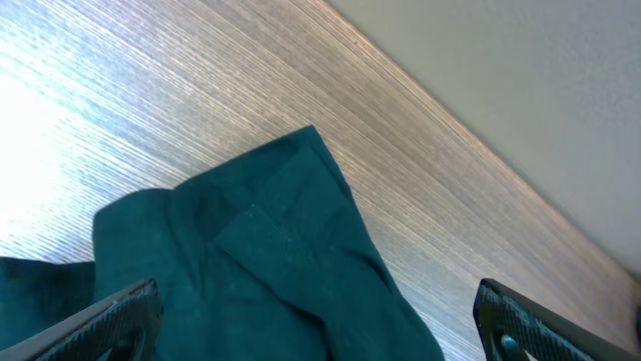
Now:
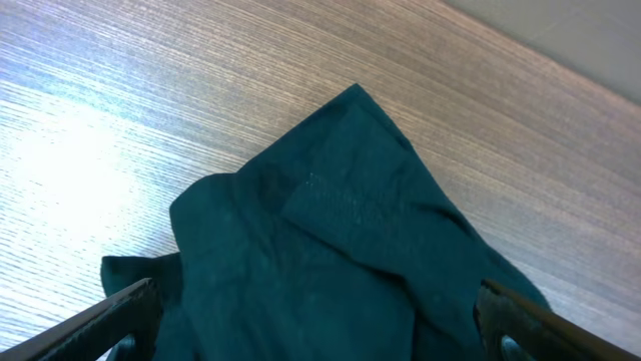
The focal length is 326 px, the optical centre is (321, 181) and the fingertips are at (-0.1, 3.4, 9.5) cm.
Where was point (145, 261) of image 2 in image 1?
[50, 267]
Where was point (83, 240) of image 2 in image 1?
out of view
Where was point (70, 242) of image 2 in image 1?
out of view
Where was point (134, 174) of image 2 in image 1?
[61, 169]
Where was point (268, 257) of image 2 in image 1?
[193, 283]
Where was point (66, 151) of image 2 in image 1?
out of view
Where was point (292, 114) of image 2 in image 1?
[245, 140]
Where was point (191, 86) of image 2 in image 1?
[146, 90]
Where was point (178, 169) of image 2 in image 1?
[112, 172]
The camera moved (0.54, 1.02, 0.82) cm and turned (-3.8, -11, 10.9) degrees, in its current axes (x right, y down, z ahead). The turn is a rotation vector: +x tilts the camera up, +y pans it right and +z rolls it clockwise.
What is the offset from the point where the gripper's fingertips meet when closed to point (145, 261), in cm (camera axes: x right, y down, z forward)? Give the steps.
Match in image 1: (50, 267)
Lens distortion: small, but the parallax is too slight for a reliable depth
Depth by eye ≈ 20.7 cm
Right of the camera = (x − centre x) × depth / focal length = (145 − 321) × 20.7 / 326 = -11.2 cm
Down from the camera = (y − centre y) × depth / focal length = (261 − 181) × 20.7 / 326 = 5.1 cm
Offset = (right, down, depth) − fingertips = (-11.2, 5.1, 20.7) − (-0.1, 3.4, 9.5) = (-11.1, 1.7, 11.2) cm
Between the fingers? no
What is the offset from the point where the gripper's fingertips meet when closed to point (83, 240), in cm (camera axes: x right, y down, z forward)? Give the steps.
Match in image 1: out of view, so can't triangulate
Depth by eye ≈ 21.1 cm
Right of the camera ≈ -15.6 cm
Down from the camera ≈ 3.8 cm
Offset = (right, down, depth) − fingertips = (-15.6, 3.8, 21.1) − (-0.1, 3.4, 9.5) = (-15.5, 0.4, 11.6) cm
Between the fingers? no
